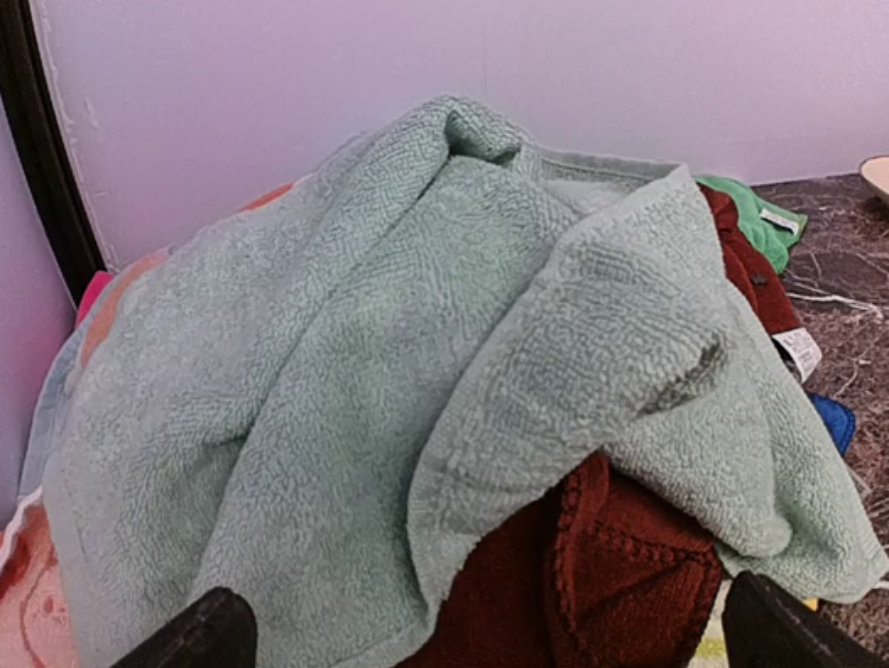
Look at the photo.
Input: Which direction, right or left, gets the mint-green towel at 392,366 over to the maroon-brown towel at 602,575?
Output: right
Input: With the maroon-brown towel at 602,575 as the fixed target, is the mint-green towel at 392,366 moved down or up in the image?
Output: down
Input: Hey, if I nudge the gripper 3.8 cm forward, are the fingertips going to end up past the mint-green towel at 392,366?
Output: no
